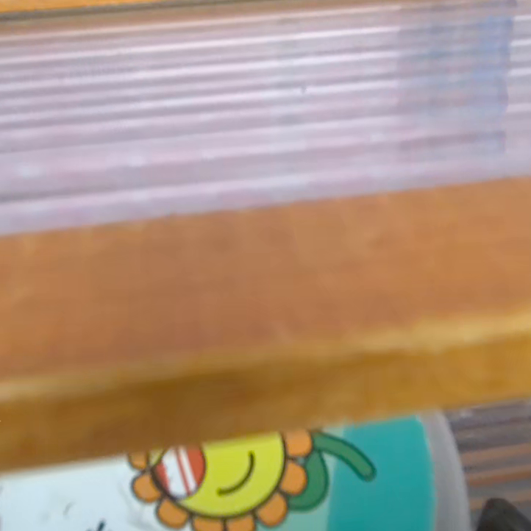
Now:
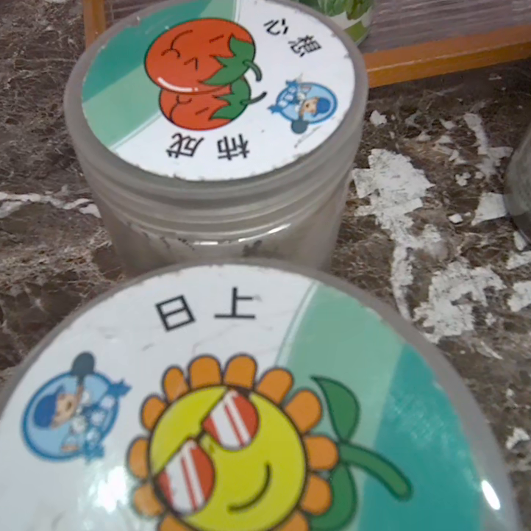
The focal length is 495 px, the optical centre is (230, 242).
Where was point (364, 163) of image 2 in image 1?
out of view
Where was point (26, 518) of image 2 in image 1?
moved
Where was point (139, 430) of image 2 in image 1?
moved
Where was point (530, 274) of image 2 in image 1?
out of view
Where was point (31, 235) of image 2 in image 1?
out of view
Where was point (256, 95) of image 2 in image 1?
out of view
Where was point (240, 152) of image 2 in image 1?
out of view
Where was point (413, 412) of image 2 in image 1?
moved
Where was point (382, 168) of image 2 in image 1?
out of view
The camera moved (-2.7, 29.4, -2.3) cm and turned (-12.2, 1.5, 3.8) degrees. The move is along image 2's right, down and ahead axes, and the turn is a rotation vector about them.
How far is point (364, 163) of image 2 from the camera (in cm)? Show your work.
In image 1: out of view, so can't triangulate
Depth by eye ≈ 23.0 cm
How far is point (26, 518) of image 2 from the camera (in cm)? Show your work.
In image 1: it moved, so can't triangulate
Depth by eye ≈ 6.1 cm
